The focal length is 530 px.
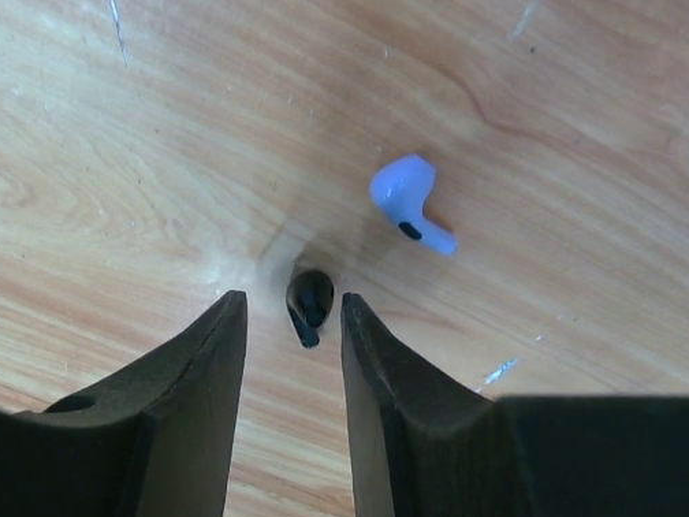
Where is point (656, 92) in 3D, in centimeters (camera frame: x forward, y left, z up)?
(12.0, -7.0, 3.7)

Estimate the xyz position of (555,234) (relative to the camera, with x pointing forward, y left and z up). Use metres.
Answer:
(0.146, -0.057, 0.007)

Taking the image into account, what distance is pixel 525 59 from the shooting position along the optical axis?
0.116m

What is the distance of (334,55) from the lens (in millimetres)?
117

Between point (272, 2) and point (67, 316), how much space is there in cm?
12.6

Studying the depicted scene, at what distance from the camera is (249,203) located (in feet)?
0.469

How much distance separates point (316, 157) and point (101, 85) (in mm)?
55

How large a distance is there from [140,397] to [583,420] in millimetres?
63

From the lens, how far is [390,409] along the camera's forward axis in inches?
2.84

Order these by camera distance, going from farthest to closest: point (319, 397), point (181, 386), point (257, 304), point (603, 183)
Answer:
1. point (319, 397)
2. point (257, 304)
3. point (603, 183)
4. point (181, 386)

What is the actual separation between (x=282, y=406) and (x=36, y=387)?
9.7 cm

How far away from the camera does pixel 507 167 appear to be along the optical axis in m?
0.134

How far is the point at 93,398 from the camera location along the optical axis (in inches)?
2.96

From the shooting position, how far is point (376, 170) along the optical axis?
0.135m

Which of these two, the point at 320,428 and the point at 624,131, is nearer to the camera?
the point at 624,131

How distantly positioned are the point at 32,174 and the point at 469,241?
12.2cm

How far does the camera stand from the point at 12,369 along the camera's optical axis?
0.641 ft

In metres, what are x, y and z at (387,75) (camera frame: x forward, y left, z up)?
(0.120, -0.010, 0.041)

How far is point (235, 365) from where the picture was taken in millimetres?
128

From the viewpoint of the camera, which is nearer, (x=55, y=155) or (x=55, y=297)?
(x=55, y=155)

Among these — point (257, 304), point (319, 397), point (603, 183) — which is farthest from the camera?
point (319, 397)

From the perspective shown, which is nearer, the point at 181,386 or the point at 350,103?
the point at 181,386
